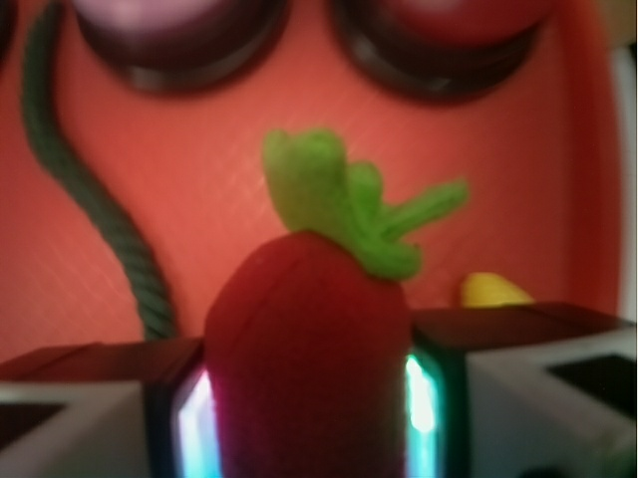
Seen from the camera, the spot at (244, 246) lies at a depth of 0.129 meters.
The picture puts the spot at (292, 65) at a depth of 0.129 meters.
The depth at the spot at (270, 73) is 0.129 meters.
